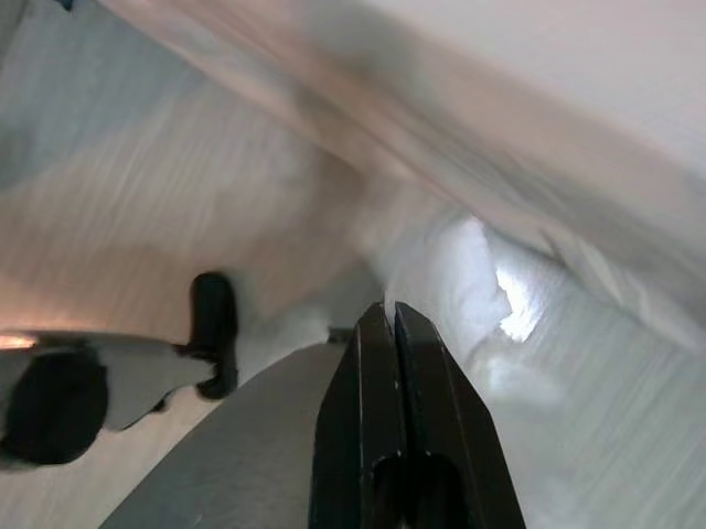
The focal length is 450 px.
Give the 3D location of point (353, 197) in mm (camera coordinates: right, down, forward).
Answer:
(2, -86, 610)

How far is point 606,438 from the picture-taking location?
1.798 ft

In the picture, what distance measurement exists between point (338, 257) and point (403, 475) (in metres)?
0.562

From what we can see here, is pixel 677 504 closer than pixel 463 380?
No

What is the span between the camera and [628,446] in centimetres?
55.0

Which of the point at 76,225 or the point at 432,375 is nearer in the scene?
the point at 432,375

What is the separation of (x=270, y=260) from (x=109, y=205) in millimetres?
268

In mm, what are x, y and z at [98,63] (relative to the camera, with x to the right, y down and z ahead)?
(-377, -294, 661)

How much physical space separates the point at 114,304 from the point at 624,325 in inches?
28.11

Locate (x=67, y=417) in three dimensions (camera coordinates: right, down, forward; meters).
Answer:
(-0.218, 0.120, 0.342)

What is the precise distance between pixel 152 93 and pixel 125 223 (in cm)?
19.7

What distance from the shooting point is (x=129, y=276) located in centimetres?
68.4

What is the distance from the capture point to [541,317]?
0.593 meters

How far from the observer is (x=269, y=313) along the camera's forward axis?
647 mm

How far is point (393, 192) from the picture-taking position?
560 mm

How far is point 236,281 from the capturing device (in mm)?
644

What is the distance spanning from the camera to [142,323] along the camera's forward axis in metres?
0.689

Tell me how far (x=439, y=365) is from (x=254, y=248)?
22.93 inches

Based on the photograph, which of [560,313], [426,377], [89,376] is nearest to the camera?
[426,377]

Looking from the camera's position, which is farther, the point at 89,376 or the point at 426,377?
the point at 89,376

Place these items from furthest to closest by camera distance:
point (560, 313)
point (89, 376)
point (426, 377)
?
point (560, 313)
point (89, 376)
point (426, 377)

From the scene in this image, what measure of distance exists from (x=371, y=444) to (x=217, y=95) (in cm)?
65.5

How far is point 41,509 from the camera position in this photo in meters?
0.721
